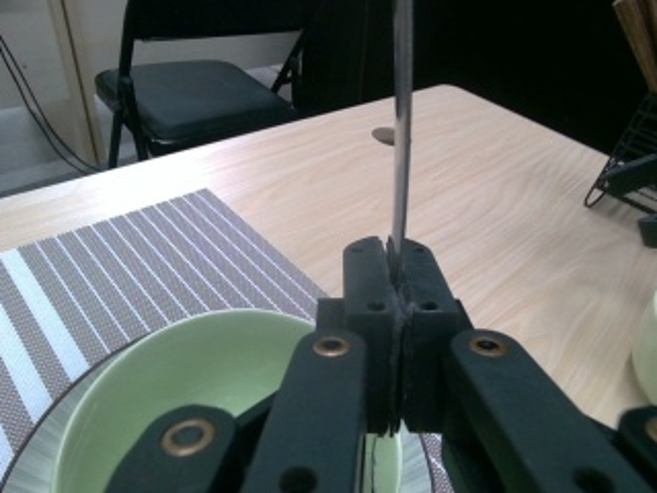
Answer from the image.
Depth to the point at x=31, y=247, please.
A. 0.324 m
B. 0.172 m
A. 0.324 m
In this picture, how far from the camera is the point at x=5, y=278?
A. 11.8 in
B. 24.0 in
A. 11.8 in
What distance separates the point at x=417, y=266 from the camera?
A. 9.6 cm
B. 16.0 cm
A. 9.6 cm
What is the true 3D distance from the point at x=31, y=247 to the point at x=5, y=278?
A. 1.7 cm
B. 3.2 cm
B. 3.2 cm
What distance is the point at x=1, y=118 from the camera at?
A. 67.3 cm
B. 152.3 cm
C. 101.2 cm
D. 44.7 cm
B. 152.3 cm
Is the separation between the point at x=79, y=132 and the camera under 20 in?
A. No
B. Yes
A. No
